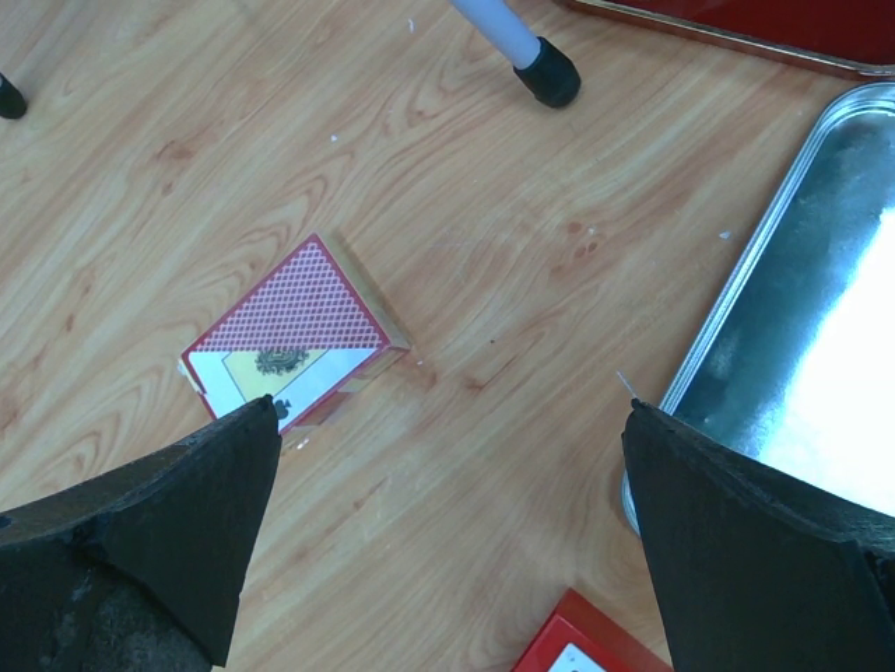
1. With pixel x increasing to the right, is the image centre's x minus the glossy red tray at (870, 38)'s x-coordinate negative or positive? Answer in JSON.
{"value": "negative"}
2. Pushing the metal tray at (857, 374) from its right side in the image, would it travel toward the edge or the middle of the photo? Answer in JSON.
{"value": "the middle"}
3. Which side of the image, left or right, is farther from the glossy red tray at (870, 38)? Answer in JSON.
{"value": "left"}
